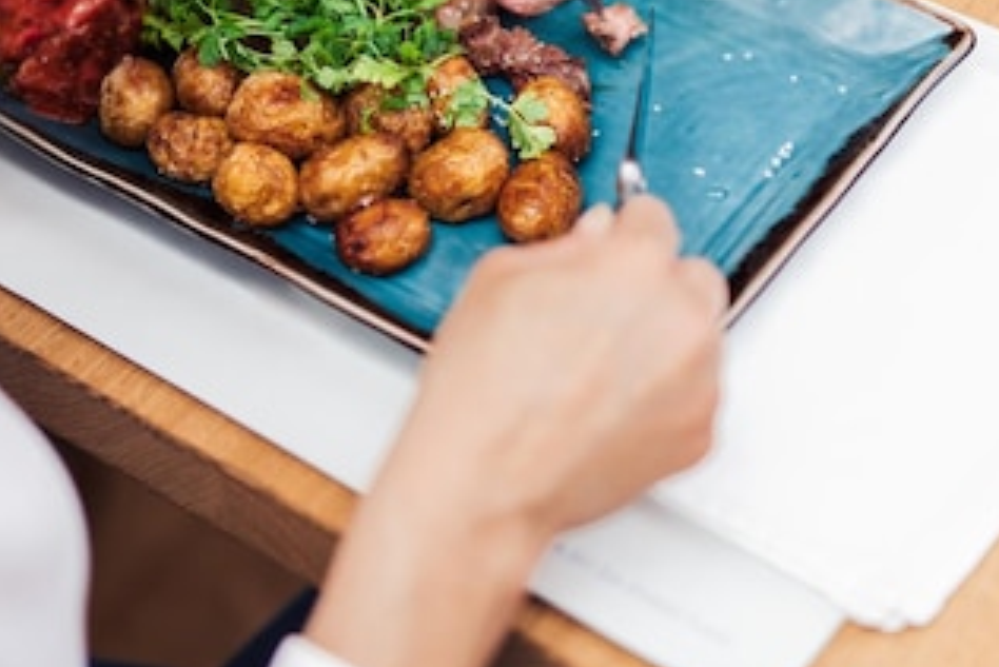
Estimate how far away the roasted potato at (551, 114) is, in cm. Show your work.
Opposite edges: (527, 81), (588, 152)
Real size ≈ 4.1 cm
Apparent size = √((588 - 527)² + (152 - 81)²) = 94 px
Focal length ≈ 2170 px
Depth = focal length · real size / apparent size = 2170 · 4.1 / 94 = 94.6 cm
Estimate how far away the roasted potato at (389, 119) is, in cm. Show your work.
Opposite edges: (342, 110), (438, 131)
Real size ≈ 4.4 cm
Apparent size = √((438 - 342)² + (131 - 110)²) = 98 px
Depth = focal length · real size / apparent size = 2170 · 4.4 / 98 = 97.4 cm
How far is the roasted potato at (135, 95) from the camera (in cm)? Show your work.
Opposite edges: (135, 55), (135, 148)
Real size ≈ 4.3 cm
Apparent size = 148 - 55 = 93 px
Depth = focal length · real size / apparent size = 2170 · 4.3 / 93 = 100.3 cm
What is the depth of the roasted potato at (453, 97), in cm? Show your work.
Opposite edges: (458, 54), (458, 128)
Real size ≈ 3.3 cm
Apparent size = 128 - 54 = 74 px
Depth = focal length · real size / apparent size = 2170 · 3.3 / 74 = 96.8 cm
